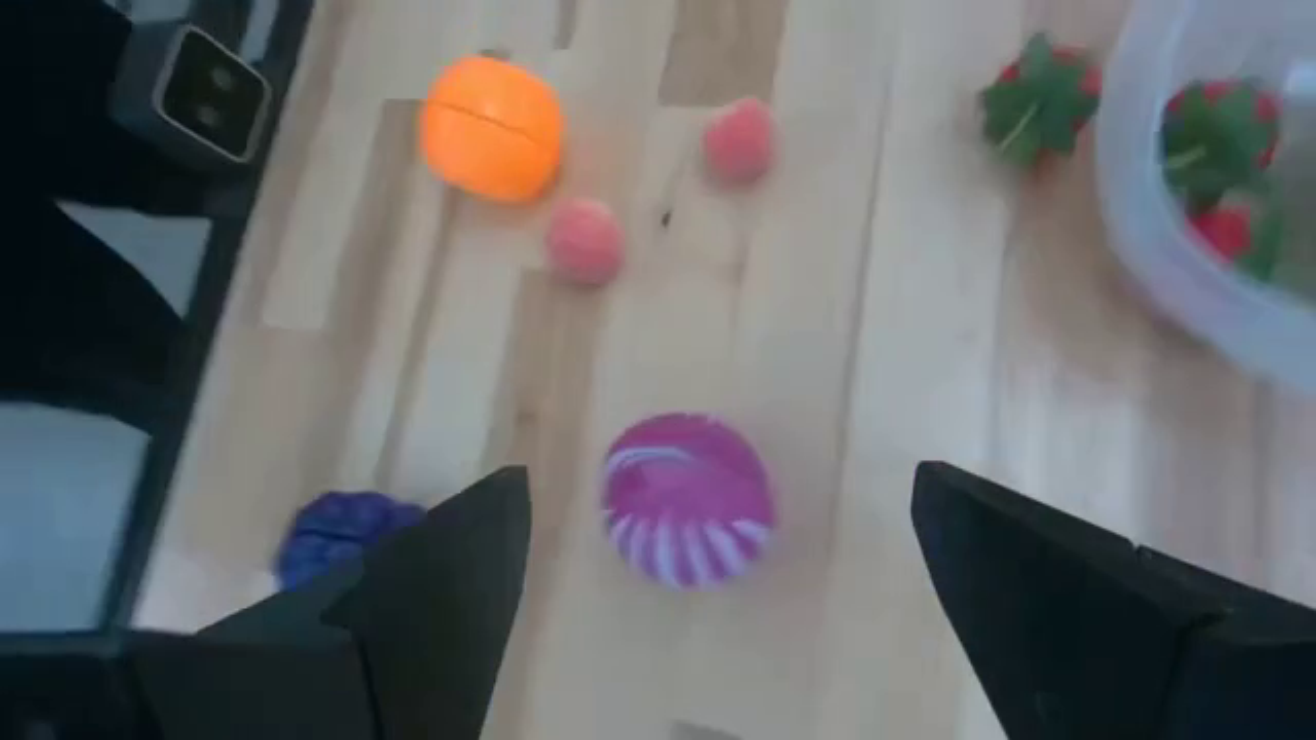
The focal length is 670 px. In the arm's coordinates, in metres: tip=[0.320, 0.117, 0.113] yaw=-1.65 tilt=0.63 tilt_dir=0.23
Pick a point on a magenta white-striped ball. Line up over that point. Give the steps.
Magenta white-striped ball: pixel (689, 500)
Going straight down, the gripper lands at: (765, 509)
Offset right in the picture ≈ -0.021 m
Offset up in the picture ≈ 0.002 m
Picture right, in the arm's axes = (cos(yaw), sin(yaw)) = (cos(-1.65), sin(-1.65)) = (-0.079, -0.997)
Picture up, in the arm's axes = (-sin(yaw), cos(yaw)) = (0.997, -0.079)
Move = offset right × picture right + offset up × picture up = -0.021 × (-0.079, -0.997) + 0.002 × (0.997, -0.079) = (0.004, 0.021) m
New position = tip + move = (0.320, 0.117) + (0.004, 0.021) = (0.324, 0.138) m
Distance to move = √(0.004² + 0.021²) = 0.021 m
Already lined up (within 0.02 m)? 0.021 ≥ 0.02, so no
